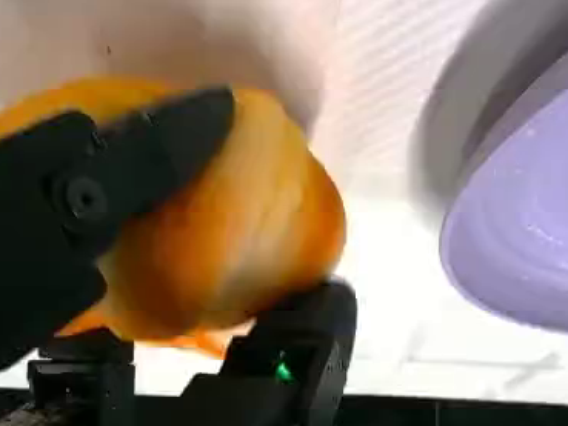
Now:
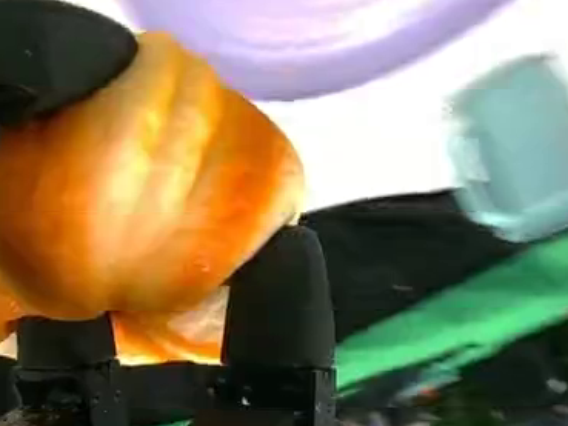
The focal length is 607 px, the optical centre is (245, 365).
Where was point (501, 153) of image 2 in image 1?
out of view
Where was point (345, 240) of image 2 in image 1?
[540, 417]
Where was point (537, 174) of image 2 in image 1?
out of view
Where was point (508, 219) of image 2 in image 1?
out of view
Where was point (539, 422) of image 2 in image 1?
out of view
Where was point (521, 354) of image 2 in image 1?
out of view
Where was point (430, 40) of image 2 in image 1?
out of view
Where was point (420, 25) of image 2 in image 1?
out of view
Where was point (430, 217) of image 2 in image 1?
out of view
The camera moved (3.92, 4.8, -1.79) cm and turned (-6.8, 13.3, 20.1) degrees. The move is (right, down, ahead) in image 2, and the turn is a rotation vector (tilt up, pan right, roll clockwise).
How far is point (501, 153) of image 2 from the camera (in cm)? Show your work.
Same point in image 1: out of view, so can't triangulate
Depth ≈ 37.1 cm
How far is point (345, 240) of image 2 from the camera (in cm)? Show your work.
Same point in image 1: (540, 417)
Lens distortion: small
Without the rotation = (540, 417) rotated by (6.8, -13.3, -20.1) degrees = (372, 271)
Shift in y = 271 - 240 = 31 px
Pixels from centre = 271 - 365 = -94 px
Depth = (focal length · move down - pixels from centre · move ahead) / shift = (607 · 4.8 - (-94) · (-1.79)) / 31 = (2913.6 - 168.26) / 31 = 2745.34 / 31 = 88.6 cm
